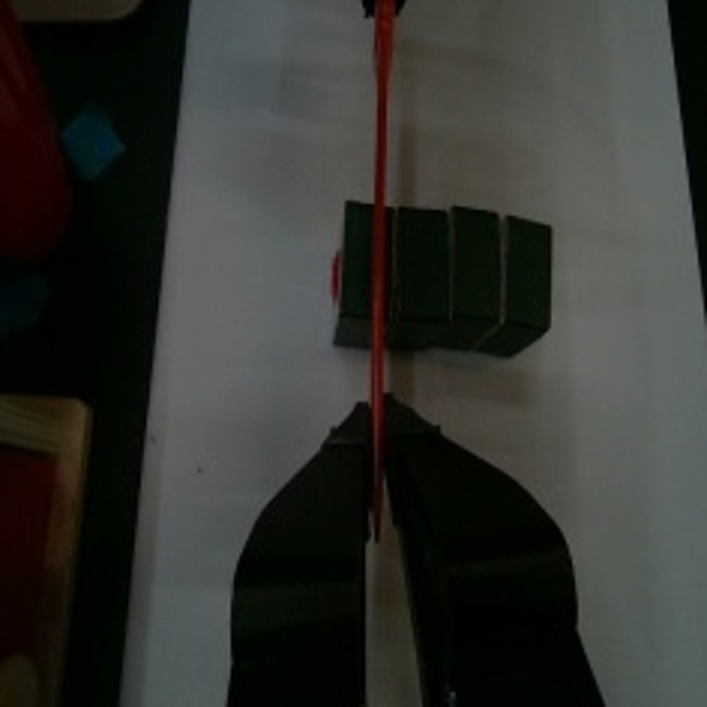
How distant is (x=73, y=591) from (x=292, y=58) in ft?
0.674

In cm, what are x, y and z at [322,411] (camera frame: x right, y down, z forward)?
(-1.4, 2.0, 20.9)

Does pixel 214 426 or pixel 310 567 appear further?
pixel 214 426

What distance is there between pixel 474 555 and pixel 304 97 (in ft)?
0.659

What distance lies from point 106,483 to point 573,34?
28.7cm

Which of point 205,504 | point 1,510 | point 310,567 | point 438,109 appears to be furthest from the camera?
point 438,109

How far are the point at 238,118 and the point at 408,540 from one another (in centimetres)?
17.7

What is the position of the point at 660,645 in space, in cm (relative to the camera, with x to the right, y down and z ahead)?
(14.3, 10.2, 20.8)

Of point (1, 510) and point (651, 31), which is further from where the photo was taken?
point (651, 31)

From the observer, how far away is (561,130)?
0.785 ft

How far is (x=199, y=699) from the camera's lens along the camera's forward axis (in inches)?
7.42

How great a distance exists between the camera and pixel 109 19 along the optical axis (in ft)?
0.736

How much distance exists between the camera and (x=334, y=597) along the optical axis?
0.230ft

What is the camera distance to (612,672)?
0.672ft

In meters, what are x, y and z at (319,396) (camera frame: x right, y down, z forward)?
(-0.015, 0.015, 0.210)

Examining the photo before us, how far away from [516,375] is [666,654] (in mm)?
118

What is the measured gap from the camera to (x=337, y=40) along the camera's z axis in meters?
0.234

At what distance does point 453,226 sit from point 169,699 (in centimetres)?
18.3

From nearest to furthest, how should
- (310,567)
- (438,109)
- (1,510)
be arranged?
(310,567) → (1,510) → (438,109)

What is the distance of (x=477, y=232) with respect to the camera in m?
0.177

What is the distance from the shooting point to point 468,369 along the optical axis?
8.58 inches

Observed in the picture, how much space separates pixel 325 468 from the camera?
0.319ft
